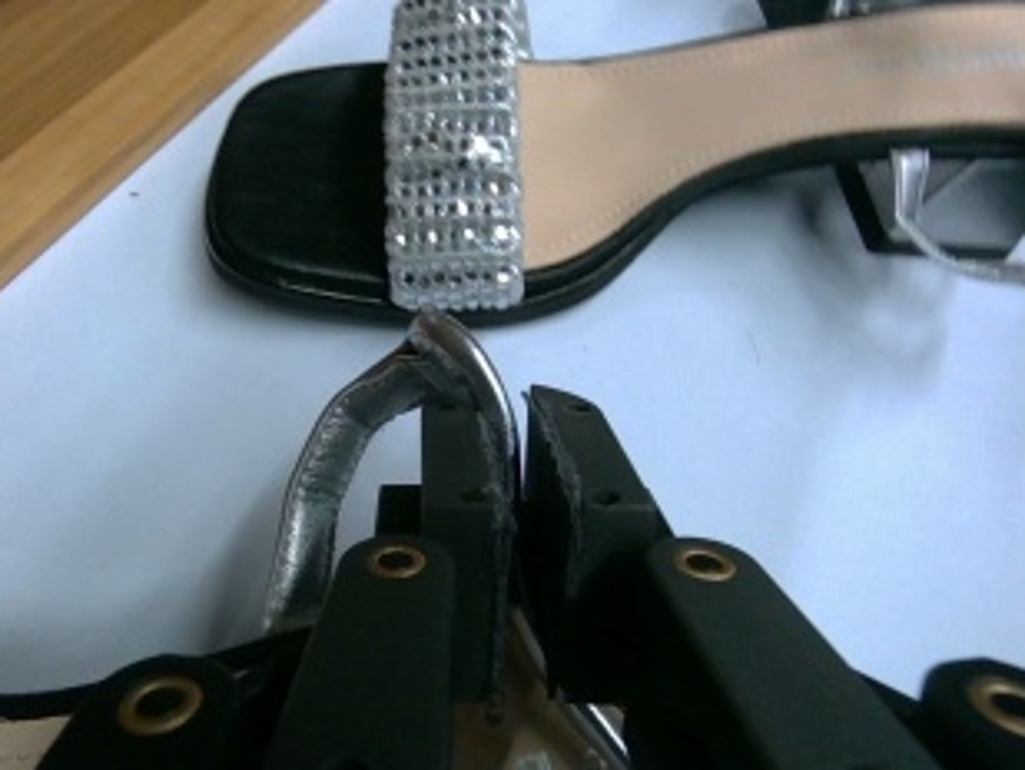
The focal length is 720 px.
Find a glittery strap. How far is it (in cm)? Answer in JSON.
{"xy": [459, 41], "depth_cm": 16.5}
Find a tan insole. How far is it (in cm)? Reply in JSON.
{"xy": [638, 121], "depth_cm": 19.7}
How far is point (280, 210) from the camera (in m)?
0.172
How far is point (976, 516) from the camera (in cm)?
17.6
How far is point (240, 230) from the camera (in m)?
0.168
